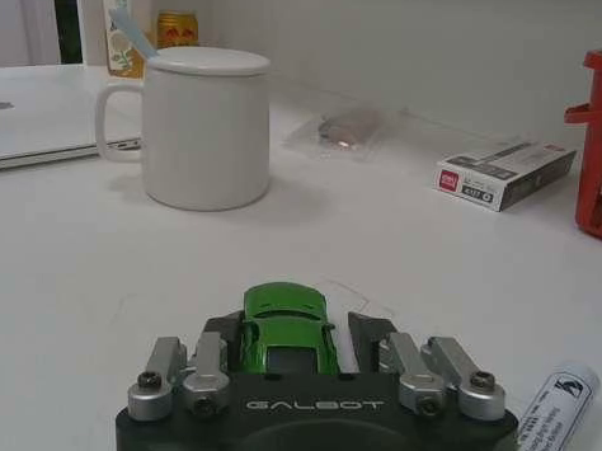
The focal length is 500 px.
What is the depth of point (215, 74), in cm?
29.9
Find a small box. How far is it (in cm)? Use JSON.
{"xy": [506, 172], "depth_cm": 37.8}
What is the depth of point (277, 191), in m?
0.377
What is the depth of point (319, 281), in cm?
26.7
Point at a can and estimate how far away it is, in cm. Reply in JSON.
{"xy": [174, 29], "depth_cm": 75.9}
